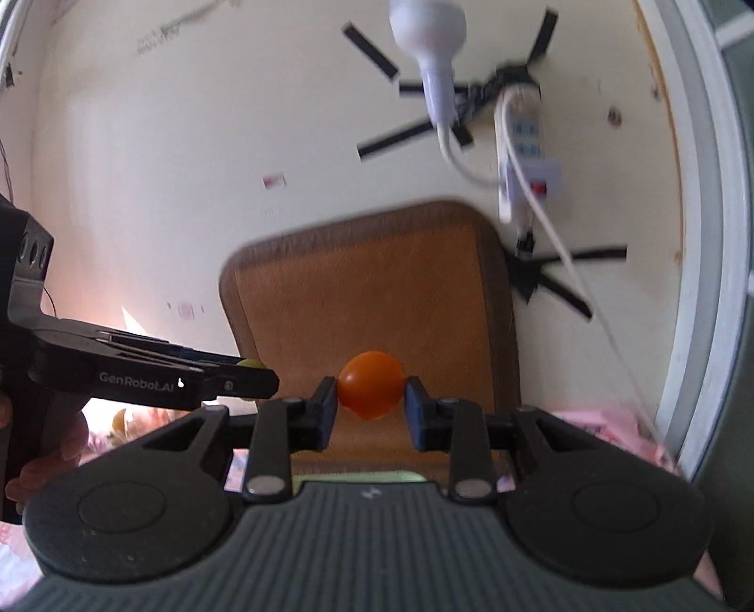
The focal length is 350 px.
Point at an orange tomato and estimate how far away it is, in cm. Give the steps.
Location: (372, 381)
Edge pixels: (353, 412), (390, 355)
Size in pixels = sqrt((390 - 353)^2 + (412 - 355)^2) = 68 px
True size ≈ 2.7 cm
Depth = focal length * true size / size in pixels = 350 * 2.7 / 68 = 13.9 cm
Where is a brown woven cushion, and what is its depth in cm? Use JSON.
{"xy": [412, 283], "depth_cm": 41.7}
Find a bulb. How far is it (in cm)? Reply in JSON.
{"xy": [428, 28], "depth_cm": 26.4}
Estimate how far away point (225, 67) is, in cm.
41.5
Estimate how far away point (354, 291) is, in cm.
43.6
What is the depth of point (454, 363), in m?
0.425
